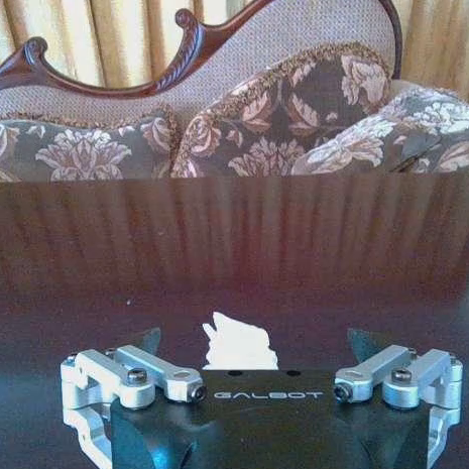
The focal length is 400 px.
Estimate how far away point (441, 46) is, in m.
1.988
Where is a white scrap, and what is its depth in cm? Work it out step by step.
Pixel: (237, 342)
Edge pixels: (209, 340), (269, 340)
Size in pixels = 269 − 209 = 60 px
Actual size ≈ 3.8 cm
Distance = focal length × actual size ÷ size in pixels = 400 × 3.8 ÷ 60 = 25.3 cm
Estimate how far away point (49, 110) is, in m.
1.466
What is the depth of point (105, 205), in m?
0.414
